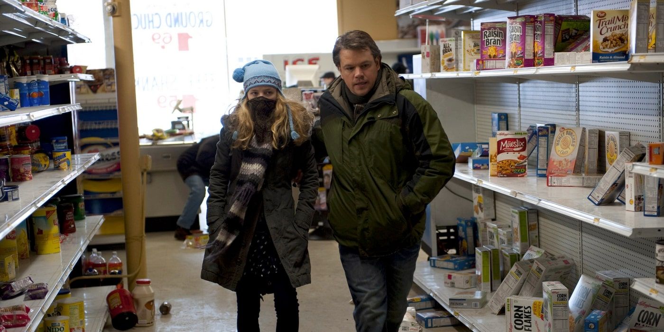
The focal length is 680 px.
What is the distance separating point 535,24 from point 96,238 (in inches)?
204

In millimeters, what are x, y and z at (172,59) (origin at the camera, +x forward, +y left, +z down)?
(9055, 2109, -1405)

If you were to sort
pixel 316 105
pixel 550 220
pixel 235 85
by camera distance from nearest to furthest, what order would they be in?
pixel 550 220
pixel 316 105
pixel 235 85

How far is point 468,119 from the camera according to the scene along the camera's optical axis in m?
5.17

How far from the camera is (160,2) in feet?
29.7

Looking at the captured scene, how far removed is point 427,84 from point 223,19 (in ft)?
16.1

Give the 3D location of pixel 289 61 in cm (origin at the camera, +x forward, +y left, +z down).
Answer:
(877, 55, -134)

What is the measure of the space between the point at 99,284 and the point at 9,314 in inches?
101

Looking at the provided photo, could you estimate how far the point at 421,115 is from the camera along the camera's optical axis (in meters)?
2.81

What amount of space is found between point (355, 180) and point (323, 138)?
1.16ft

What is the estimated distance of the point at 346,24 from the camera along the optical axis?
10.1 meters

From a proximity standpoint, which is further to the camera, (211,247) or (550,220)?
(550,220)

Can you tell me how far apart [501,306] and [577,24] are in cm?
163

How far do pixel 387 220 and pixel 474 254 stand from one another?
225 centimetres

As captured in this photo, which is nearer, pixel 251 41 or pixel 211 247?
pixel 211 247

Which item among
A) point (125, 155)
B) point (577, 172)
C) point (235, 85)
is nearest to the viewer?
point (577, 172)

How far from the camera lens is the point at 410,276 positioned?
3.03m

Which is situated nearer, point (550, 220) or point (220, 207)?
point (220, 207)

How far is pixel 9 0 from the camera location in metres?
2.67

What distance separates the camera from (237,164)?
3.07 metres

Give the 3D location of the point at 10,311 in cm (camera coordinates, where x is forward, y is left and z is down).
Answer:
(278, 131, 59)

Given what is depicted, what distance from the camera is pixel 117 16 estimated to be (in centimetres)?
489

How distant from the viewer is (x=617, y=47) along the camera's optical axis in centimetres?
267
